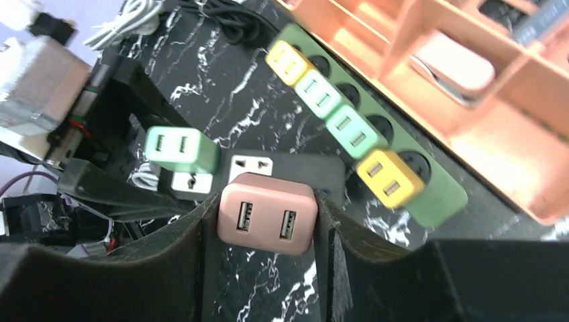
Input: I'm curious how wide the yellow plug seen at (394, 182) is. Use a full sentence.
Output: From the image, the width of the yellow plug seen at (394, 182) is estimated at 4.2 cm.
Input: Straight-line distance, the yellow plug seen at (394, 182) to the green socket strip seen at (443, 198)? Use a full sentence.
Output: The yellow plug seen at (394, 182) and the green socket strip seen at (443, 198) sit about 5.8 cm from each other.
